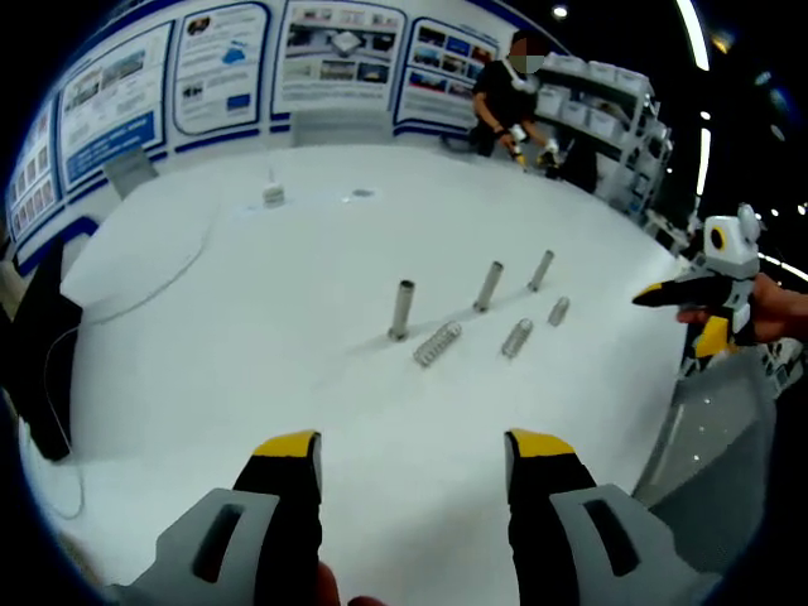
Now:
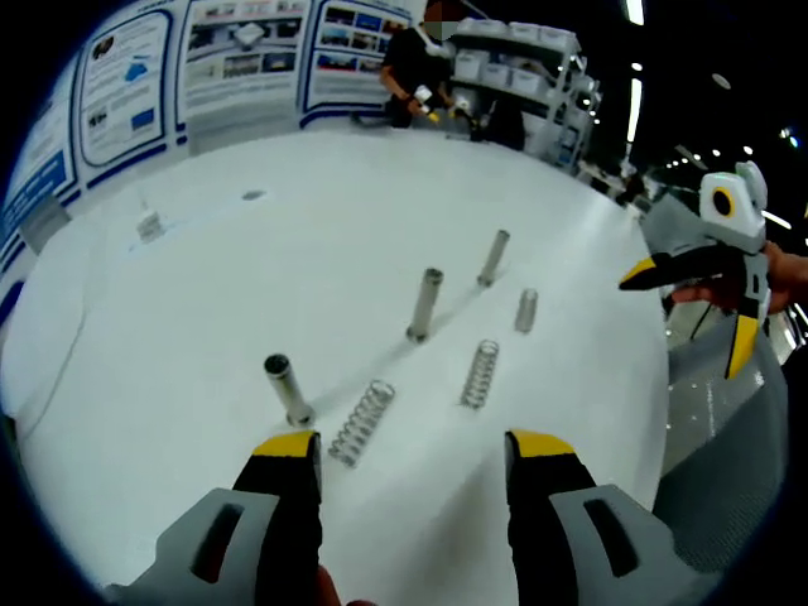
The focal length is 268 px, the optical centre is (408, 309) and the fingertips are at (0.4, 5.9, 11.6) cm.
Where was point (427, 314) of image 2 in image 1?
[490, 292]
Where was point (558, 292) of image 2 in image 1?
[587, 306]
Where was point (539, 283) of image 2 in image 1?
[574, 297]
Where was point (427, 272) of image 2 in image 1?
[493, 263]
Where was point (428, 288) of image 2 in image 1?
[493, 275]
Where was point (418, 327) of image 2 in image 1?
[482, 302]
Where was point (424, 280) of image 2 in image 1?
[493, 268]
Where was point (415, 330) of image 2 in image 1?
[480, 303]
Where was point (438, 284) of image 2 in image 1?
[500, 273]
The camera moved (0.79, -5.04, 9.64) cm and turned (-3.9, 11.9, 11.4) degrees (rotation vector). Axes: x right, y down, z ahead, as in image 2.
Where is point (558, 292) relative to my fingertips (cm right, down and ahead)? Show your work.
In image 1: (587, 306)
Lens distortion: too large to triangulate
Depth ≈ 27.8 cm
Right of the camera ≈ 17.5 cm
Down from the camera ≈ -2.0 cm
From the fingertips = (right, down, depth) - fingertips = (17.5, -2.0, 27.8) - (0.4, 5.9, 11.6) = (17.1, -7.9, 16.2) cm
If I closed now, would that point be between the fingertips? no
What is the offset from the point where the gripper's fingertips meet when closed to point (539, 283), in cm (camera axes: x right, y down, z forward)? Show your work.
In image 1: (574, 297)
Lens distortion: too large to triangulate
Depth ≈ 28.2 cm
Right of the camera ≈ 15.1 cm
Down from the camera ≈ -3.0 cm
From the fingertips = (right, down, depth) - fingertips = (15.1, -3.0, 28.2) - (0.4, 5.9, 11.6) = (14.7, -8.9, 16.6) cm
If I closed now, would that point be between the fingertips? no
